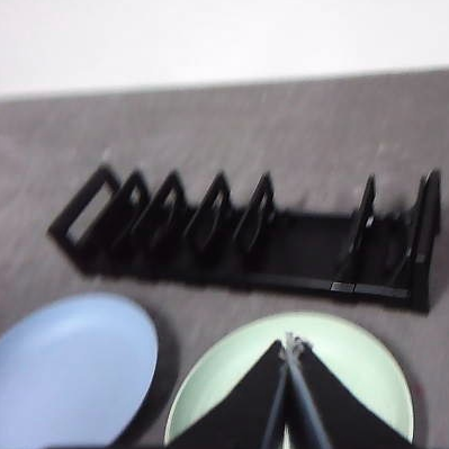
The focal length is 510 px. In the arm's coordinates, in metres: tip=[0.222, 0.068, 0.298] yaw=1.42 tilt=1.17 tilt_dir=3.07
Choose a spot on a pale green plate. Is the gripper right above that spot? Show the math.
Pale green plate: pixel (350, 351)
Where the gripper would land: below the picture
Gap right in the picture ~ 0.003 m
Gap up in the picture ~ 0.181 m
Picture right, in the arm's axes = (cos(yaw), sin(yaw)) = (cos(1.42), sin(1.42)) = (0.150, 0.989)
Picture up, in the arm's axes = (-sin(yaw), cos(yaw)) = (-0.989, 0.150)
Move = gap right * picture right + gap up * picture up = 0.003 * (0.150, 0.989) + 0.181 * (-0.989, 0.150) = (-0.179, 0.030) m
Goal = tip + move = (0.222, 0.068) + (-0.179, 0.030) = (0.043, 0.098) m
Distance to move = sqrt((-0.179)**2 + 0.030**2) = 0.181 m
Lined up (within 0.02 m)? 0.181 >= 0.02, so no
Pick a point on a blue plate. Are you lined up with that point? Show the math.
Blue plate: pixel (65, 378)
Where the gripper would land: below the picture
Gap right in the picture ~ -0.280 m
Gap up in the picture ~ 0.194 m
Picture right, in the arm's axes = (cos(yaw), sin(yaw)) = (cos(1.42), sin(1.42)) = (0.150, 0.989)
Picture up, in the arm's axes = (-sin(yaw), cos(yaw)) = (-0.989, 0.150)
Move = gap right * picture right + gap up * picture up = -0.280 * (0.150, 0.989) + 0.194 * (-0.989, 0.150) = (-0.234, -0.248) m
Goal = tip + move = (0.222, 0.068) + (-0.234, -0.248) = (-0.012, -0.180) m
Distance to move = sqrt((-0.234)**2 + (-0.248)**2) = 0.341 m
Lined up (within 0.02 m)? 0.341 >= 0.02, so no
